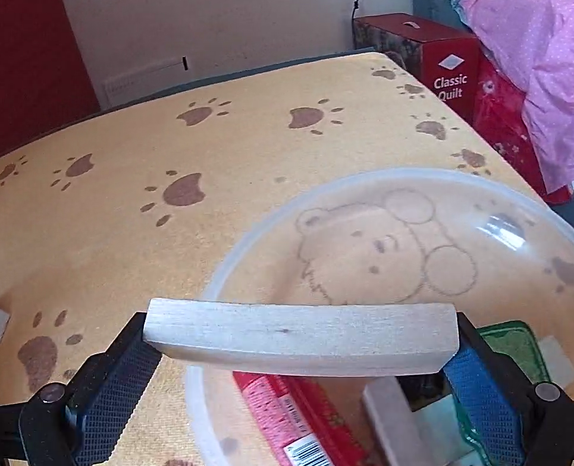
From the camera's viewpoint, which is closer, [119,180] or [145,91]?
[119,180]

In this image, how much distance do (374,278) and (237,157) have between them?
0.17 metres

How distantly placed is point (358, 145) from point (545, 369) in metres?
0.24

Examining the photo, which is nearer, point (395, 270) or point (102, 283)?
point (395, 270)

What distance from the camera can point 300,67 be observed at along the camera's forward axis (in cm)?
45.5

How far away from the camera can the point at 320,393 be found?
149 millimetres

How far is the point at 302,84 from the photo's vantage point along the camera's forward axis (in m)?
0.41

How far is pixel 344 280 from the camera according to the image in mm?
217

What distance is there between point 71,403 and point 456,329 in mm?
102

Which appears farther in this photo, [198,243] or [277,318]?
[198,243]

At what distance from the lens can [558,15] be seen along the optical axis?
0.71 meters

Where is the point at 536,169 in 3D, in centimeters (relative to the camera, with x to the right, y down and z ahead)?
(82.0, -20.1, 99.2)

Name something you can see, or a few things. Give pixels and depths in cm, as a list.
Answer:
- red box (311, 437): 13.0 cm

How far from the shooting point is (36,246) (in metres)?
0.28

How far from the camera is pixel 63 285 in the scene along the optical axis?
0.24 meters

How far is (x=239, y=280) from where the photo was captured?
0.646 ft

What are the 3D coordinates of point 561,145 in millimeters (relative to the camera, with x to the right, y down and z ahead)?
(817, -250, 849)

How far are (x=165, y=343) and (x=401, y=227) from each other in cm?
18.0
